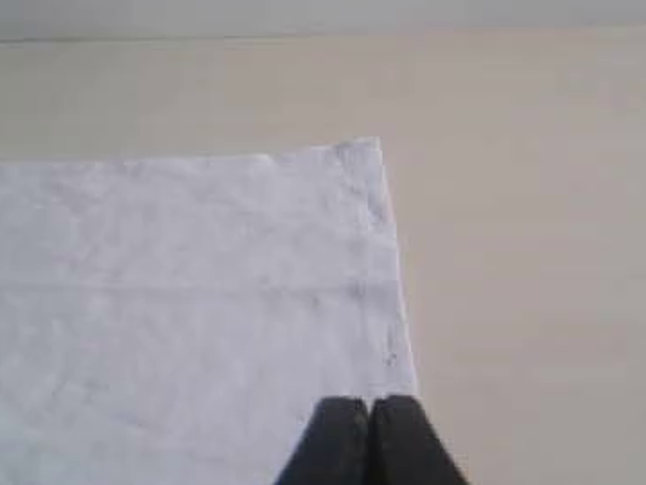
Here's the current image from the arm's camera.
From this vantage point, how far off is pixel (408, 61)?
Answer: Somewhere near 0.581 m.
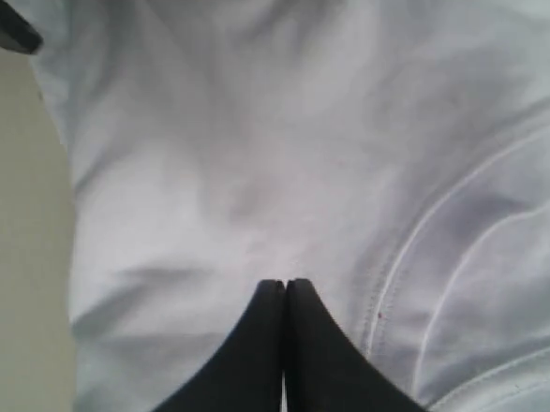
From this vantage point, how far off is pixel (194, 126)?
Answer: Somewhere near 0.198 m.
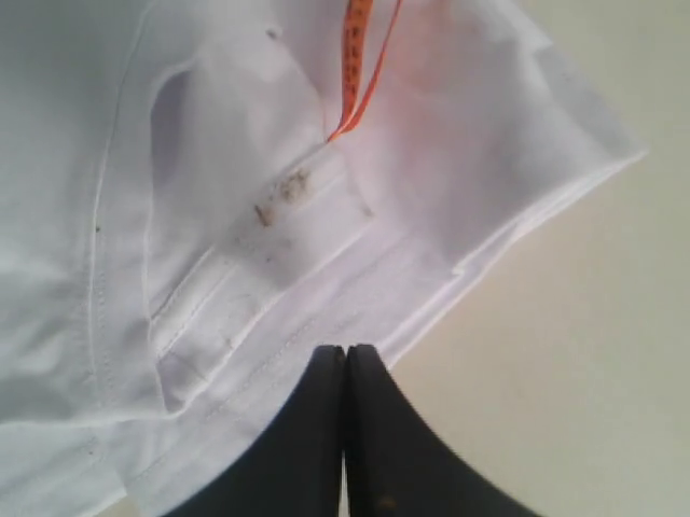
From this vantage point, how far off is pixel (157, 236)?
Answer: Somewhere near 0.176 m.
